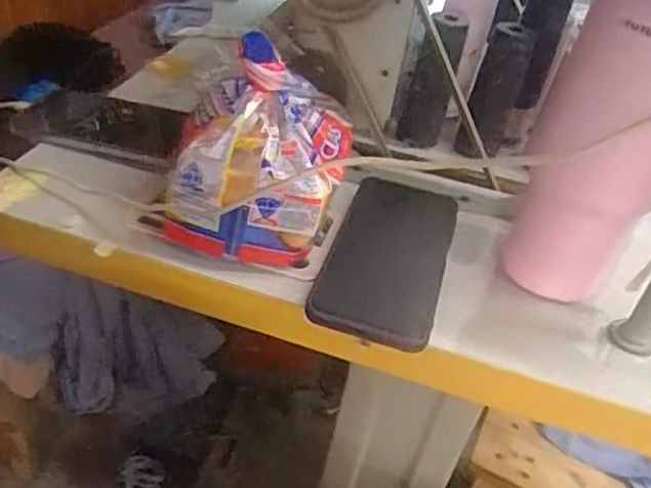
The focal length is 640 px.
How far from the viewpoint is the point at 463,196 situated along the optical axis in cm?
53.3

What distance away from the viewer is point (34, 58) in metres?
1.061

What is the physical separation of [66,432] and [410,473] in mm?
729

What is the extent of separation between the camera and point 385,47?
0.540m

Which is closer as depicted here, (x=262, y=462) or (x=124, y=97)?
(x=124, y=97)

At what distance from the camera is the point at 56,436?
1.106 meters

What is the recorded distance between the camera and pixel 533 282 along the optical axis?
44.9 cm

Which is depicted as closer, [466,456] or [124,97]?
[124,97]

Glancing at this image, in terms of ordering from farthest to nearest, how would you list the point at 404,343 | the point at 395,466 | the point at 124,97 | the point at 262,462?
the point at 262,462 → the point at 395,466 → the point at 124,97 → the point at 404,343

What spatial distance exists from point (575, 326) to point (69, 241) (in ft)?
1.143

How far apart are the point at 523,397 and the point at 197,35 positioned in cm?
51.4

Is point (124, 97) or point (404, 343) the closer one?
point (404, 343)

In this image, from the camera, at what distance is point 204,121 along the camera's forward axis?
438 mm

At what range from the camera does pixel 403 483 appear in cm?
64.9

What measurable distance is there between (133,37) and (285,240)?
0.982m

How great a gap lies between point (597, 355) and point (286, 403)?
836mm

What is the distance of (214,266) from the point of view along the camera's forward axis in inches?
16.95

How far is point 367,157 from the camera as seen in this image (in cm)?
57.3

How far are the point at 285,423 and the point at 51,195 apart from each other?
84.8 cm

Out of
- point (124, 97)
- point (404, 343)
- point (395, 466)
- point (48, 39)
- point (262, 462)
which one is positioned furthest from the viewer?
point (262, 462)

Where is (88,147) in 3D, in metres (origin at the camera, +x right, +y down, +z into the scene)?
(-0.193, -0.079, 0.511)

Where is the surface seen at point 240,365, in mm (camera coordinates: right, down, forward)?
(-154, 220, 1145)

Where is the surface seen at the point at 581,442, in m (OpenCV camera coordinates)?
(0.269, 0.209, 0.684)
